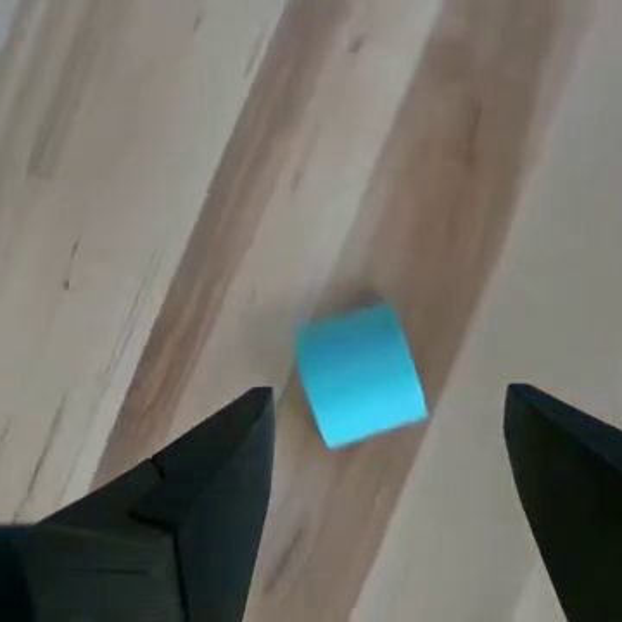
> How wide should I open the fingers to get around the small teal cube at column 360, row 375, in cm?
3.1 cm
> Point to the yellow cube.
Not in the image
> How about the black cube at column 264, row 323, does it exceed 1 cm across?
Not in view
